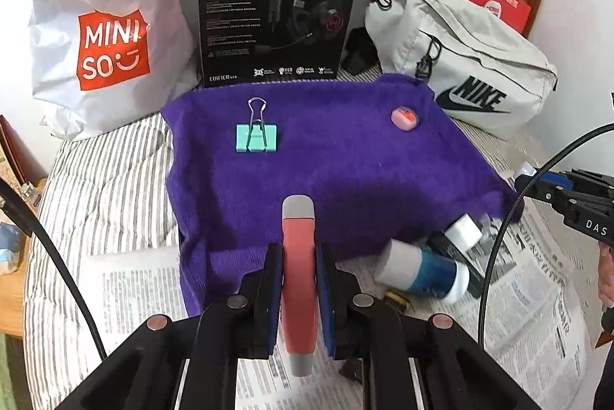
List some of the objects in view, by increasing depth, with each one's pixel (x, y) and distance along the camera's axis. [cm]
white blue bottle: [412, 269], 17.2 cm
green binder clip: [256, 136], 26.4 cm
purple towel: [378, 162], 27.8 cm
pink round container: [404, 118], 31.3 cm

